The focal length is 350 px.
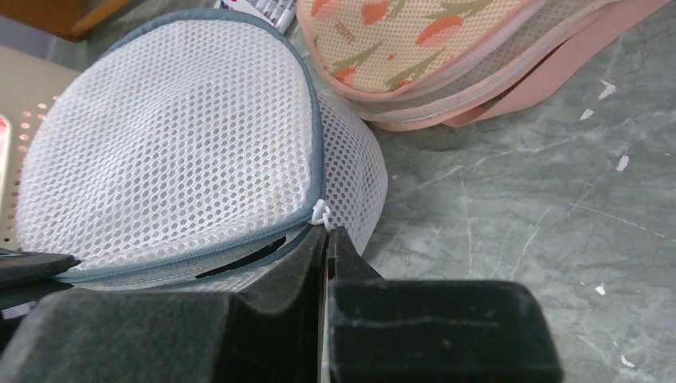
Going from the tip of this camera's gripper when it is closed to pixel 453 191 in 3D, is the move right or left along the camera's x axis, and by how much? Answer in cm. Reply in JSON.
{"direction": "right", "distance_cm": 7.7}

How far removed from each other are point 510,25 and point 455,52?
0.093 feet

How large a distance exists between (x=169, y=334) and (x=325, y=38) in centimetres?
26.4

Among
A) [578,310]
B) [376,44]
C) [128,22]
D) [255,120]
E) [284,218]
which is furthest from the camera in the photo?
[128,22]

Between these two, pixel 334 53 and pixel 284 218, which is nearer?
pixel 284 218

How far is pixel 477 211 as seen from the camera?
21.6cm

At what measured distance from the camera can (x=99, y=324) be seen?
0.031m

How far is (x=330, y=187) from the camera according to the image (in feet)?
0.515

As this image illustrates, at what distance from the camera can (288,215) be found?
14.0 cm

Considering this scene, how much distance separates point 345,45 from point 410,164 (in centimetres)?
9.9

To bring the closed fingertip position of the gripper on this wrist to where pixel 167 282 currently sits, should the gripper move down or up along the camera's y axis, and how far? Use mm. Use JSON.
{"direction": "down", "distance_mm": 21}

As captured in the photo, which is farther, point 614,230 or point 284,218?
point 614,230

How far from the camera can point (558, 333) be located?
189 millimetres

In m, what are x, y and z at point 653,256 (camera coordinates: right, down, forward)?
(0.154, 0.033, 0.171)

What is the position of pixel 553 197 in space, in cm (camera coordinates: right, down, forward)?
(11.9, 0.4, 19.5)

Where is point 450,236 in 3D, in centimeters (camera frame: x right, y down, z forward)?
(6.9, 3.0, 22.3)

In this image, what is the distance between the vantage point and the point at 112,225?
0.150 metres

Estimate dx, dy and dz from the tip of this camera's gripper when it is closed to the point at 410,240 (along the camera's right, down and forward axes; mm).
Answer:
(51, 16, 88)

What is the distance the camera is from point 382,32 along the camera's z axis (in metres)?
0.235

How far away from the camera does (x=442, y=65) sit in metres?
0.189

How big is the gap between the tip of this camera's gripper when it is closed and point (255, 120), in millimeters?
63

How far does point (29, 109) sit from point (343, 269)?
14.44 inches

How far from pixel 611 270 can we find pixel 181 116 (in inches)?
9.15

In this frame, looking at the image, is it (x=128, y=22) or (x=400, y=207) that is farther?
(x=128, y=22)

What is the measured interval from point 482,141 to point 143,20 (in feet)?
1.506

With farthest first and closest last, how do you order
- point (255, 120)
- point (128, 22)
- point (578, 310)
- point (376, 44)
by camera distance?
point (128, 22)
point (376, 44)
point (578, 310)
point (255, 120)

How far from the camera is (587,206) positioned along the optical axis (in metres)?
0.187
